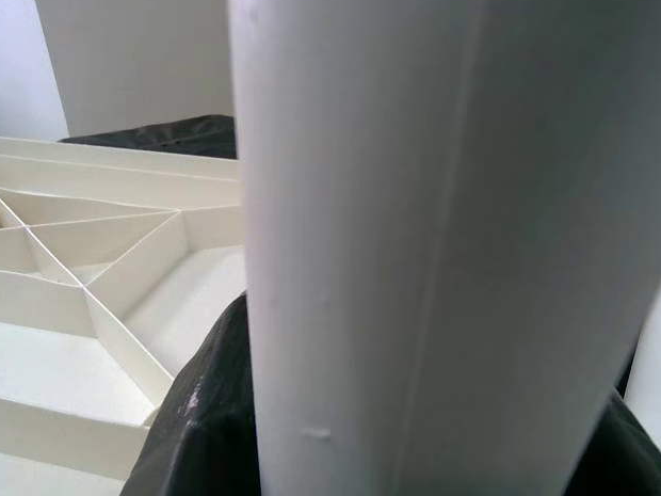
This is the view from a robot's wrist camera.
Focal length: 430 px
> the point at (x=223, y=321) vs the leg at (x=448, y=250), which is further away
the point at (x=223, y=321)
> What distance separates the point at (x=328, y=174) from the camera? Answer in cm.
4.4 centimeters
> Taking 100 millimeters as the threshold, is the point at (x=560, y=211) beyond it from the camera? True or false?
false
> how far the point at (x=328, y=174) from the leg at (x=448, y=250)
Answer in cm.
1.5 centimeters
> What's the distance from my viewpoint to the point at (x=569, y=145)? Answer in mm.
40 millimeters
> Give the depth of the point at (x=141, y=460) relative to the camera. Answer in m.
0.058 meters
